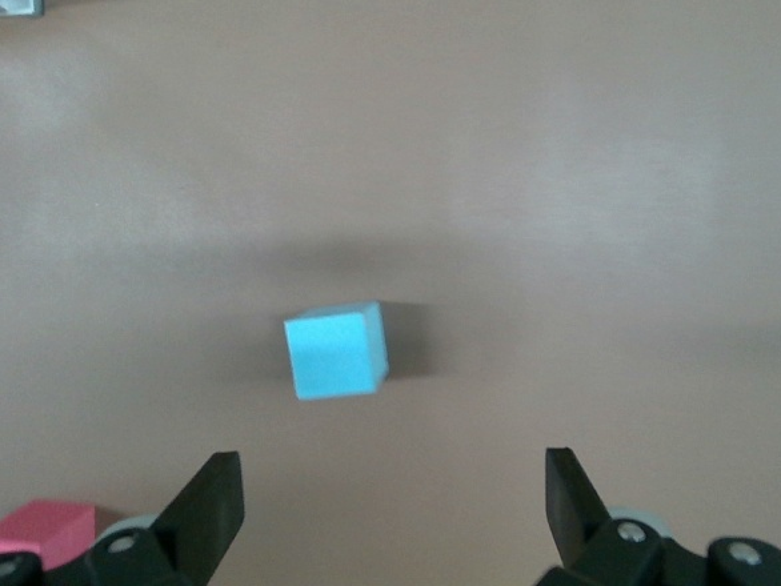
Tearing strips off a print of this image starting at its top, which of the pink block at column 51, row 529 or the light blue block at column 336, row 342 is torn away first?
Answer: the light blue block
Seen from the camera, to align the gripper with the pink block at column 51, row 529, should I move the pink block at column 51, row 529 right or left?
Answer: right
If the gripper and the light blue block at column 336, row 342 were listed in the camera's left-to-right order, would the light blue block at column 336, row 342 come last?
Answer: no
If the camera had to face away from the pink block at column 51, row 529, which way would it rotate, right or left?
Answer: right
